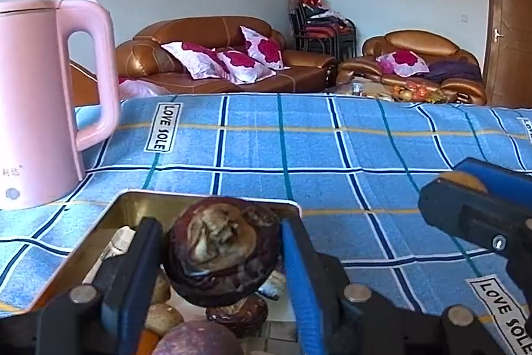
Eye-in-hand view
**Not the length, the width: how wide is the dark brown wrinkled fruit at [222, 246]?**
3.6 centimetres

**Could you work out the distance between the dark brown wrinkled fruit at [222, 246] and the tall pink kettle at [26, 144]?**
I get 29.4 centimetres.

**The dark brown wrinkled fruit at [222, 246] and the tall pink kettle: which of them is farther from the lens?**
It's the tall pink kettle.

